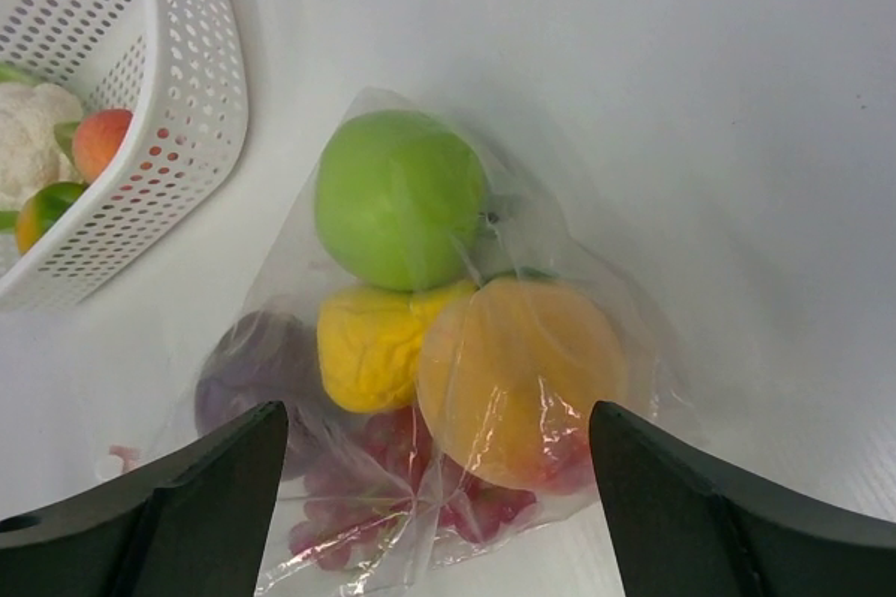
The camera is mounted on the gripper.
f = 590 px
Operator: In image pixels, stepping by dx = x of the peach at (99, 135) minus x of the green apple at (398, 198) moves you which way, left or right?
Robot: Left.
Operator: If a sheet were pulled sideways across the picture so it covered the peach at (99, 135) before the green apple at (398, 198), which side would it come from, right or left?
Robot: Left.
